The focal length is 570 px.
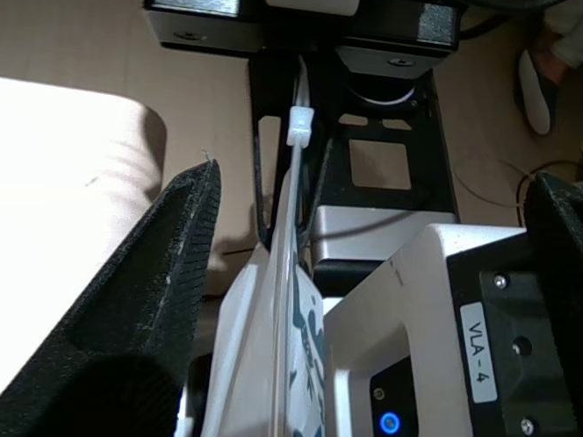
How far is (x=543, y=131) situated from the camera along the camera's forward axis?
5.322 ft

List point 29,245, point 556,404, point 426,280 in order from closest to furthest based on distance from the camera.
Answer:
point 556,404
point 426,280
point 29,245

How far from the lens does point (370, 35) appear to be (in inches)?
7.70

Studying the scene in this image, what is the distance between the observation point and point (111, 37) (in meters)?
1.357

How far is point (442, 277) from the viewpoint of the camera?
26.3cm

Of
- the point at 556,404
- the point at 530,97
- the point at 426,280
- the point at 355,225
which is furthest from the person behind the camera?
the point at 530,97

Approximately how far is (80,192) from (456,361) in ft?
0.823

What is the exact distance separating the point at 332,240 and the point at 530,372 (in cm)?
28.9

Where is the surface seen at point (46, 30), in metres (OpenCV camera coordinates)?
(-0.557, -0.430, 1.324)

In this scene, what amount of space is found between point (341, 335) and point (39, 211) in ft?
0.716

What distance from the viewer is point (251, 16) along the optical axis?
0.190m

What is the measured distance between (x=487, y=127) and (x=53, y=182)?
4.742ft

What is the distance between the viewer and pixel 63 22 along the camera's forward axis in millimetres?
1344

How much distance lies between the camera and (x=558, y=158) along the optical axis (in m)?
1.640

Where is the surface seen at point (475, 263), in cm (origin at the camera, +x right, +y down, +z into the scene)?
(8.2, 2.0, 25.0)

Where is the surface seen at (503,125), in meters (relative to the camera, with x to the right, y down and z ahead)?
(0.621, -0.271, 1.626)

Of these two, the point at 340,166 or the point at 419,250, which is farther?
the point at 340,166

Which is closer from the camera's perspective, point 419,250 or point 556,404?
point 556,404

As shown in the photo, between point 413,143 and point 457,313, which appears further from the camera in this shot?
point 413,143

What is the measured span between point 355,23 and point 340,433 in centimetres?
30.9

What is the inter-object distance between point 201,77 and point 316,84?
1220 mm

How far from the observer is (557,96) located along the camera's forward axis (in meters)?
1.752

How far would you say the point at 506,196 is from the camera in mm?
1514
